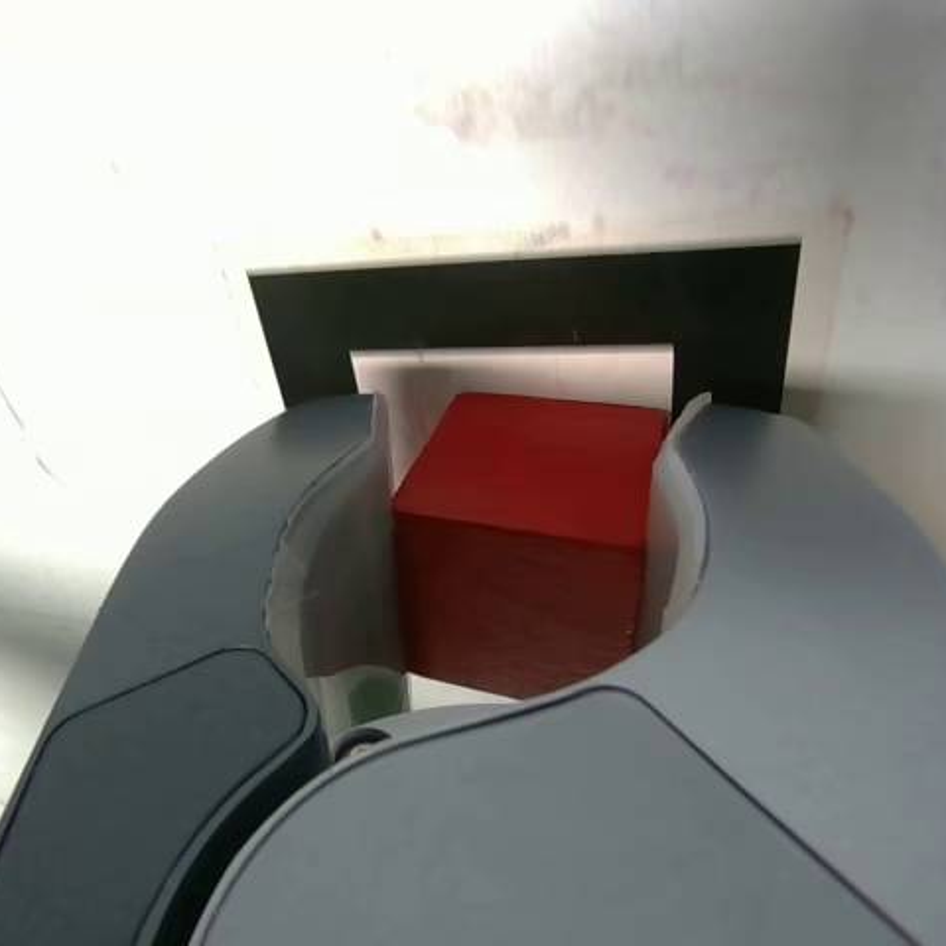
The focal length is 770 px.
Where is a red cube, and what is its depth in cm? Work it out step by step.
Location: (523, 501)
Edge pixels: (395, 525), (642, 561)
Apparent size = √((642 - 395)² + (561 - 525)²) = 250 px
Real size ≈ 3.8 cm
Distance from the camera = focal length · real size / apparent size = 770 · 3.8 / 250 = 11.7 cm
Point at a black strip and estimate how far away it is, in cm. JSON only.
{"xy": [716, 304], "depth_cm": 12.8}
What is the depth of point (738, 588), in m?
0.07
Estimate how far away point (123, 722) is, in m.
0.07
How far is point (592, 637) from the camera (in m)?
0.12
